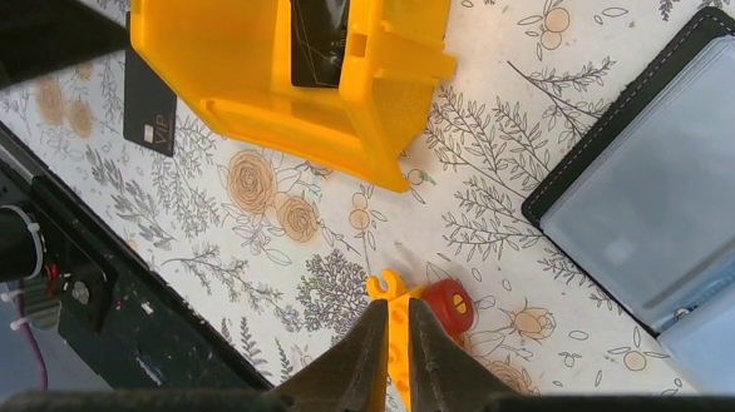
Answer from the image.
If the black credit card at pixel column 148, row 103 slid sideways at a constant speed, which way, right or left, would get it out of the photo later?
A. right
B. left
A
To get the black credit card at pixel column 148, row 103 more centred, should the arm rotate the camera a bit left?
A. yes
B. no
A
